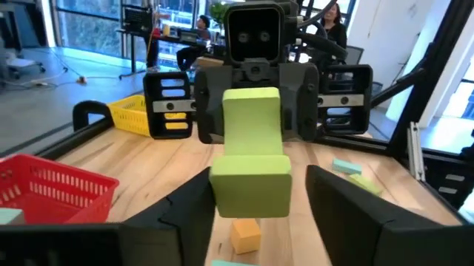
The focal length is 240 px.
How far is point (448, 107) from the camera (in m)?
3.699
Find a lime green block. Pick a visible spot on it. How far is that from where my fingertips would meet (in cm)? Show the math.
Where the fingertips would meet: pixel (261, 177), depth ≈ 11.0 cm
Lime green block: pixel (250, 178), depth ≈ 8.9 cm
Ahead = object depth - fingertip depth = 8.9 - 11.0 = -2.1 cm
Right of the fingertips ≈ -0.6 cm
Down from the fingertips ≈ -0.3 cm
Total distance = √(ahead² + right² + down²) = √((-2.1)² + (-0.6)² + (-0.3)²) = 2.2 cm
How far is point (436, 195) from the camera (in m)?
0.506
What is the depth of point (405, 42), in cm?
397.9
